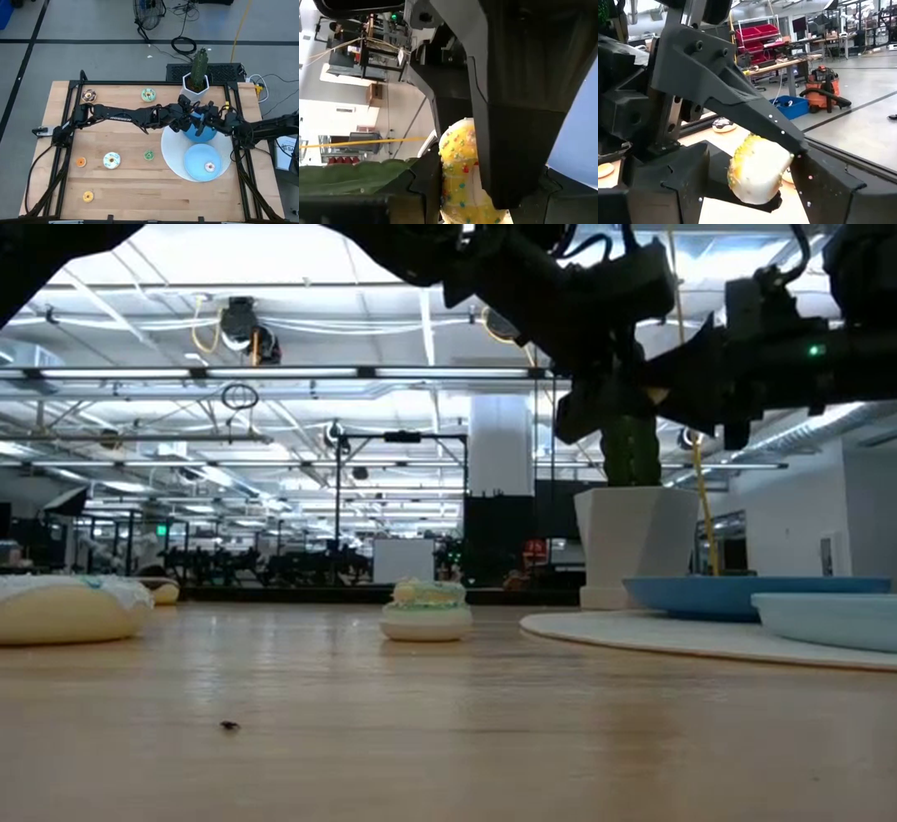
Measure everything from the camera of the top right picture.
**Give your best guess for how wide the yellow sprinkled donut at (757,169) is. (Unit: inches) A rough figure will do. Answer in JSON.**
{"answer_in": 1}

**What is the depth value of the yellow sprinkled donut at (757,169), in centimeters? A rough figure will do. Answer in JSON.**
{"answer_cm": 9}

